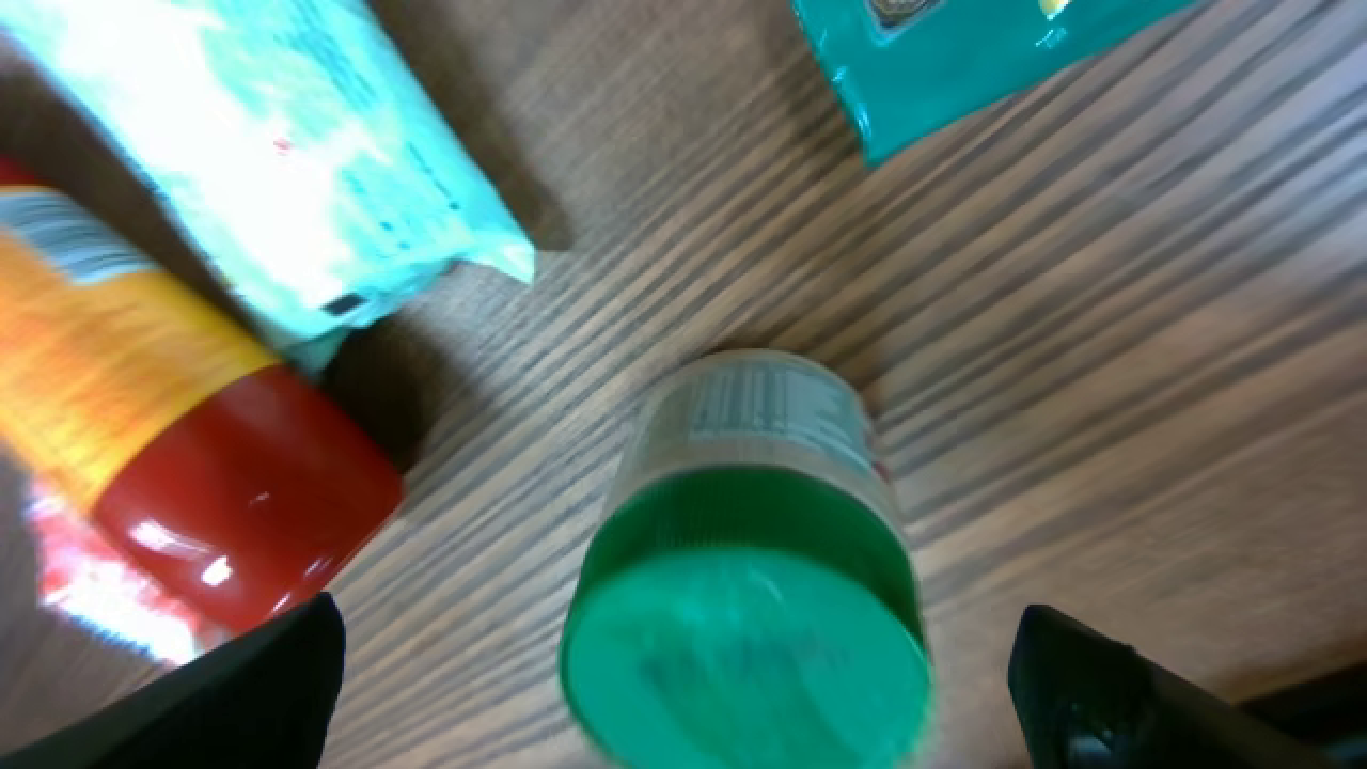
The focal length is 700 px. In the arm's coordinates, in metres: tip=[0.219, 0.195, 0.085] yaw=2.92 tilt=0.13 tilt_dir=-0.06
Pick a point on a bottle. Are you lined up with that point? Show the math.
Bottle: at (225, 477)
Spot straight below the gripper: (693, 541)
Error right in the picture ≈ -0.112 m
Error up in the picture ≈ -0.017 m (as if seen from straight overhead; perspective puts the point's pixel above the landing spot)
Picture right, in the arm's axes = (cos(yaw), sin(yaw)) = (cos(2.92), sin(2.92)) = (-0.976, 0.220)
Picture up, in the arm's axes = (-sin(yaw), cos(yaw)) = (-0.220, -0.976)
Move = error right · picture right + error up · picture up = -0.112 · (-0.976, 0.220) + (-0.017) · (-0.220, -0.976) = (0.113, -0.008) m
New position = tip + move = (0.219, 0.195) + (0.113, -0.008) = (0.332, 0.187) m
Distance to move = √(0.113² + (-0.008)²) = 0.113 m
Lined up (within 0.02 m)? 0.113 ≥ 0.02, so no
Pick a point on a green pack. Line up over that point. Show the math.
Green pack: at (923, 60)
Spot straight below the gripper: (693, 541)
Error right in the picture ≈ 0.037 m
Error up in the picture ≈ 0.071 m
Picture right, in the arm's axes = (cos(yaw), sin(yaw)) = (cos(2.92), sin(2.92)) = (-0.976, 0.220)
Picture up, in the arm's axes = (-sin(yaw), cos(yaw)) = (-0.220, -0.976)
Move = error right · picture right + error up · picture up = 0.037 · (-0.976, 0.220) + 0.071 · (-0.220, -0.976) = (-0.052, -0.061) m
New position = tip + move = (0.219, 0.195) + (-0.052, -0.061) = (0.167, 0.134) m
Distance to move = √((-0.052)² + (-0.061)²) = 0.080 m
Lined up before the move (within 0.02 m)? 0.080 ≥ 0.02, so no
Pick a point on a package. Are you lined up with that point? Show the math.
Package: at (253, 97)
Spot straight below the gripper: (693, 541)
Error right in the picture ≈ -0.097 m
Error up in the picture ≈ 0.064 m
Picture right, in the arm's axes = (cos(yaw), sin(yaw)) = (cos(2.92), sin(2.92)) = (-0.976, 0.220)
Picture up, in the arm's axes = (-sin(yaw), cos(yaw)) = (-0.220, -0.976)
Move = error right · picture right + error up · picture up = -0.097 · (-0.976, 0.220) + 0.064 · (-0.220, -0.976) = (0.081, -0.084) m
New position = tip + move = (0.219, 0.195) + (0.081, -0.084) = (0.300, 0.111) m
Distance to move = √(0.081² + (-0.084)²) = 0.117 m
Lined up (within 0.02 m)? 0.117 ≥ 0.02, so no
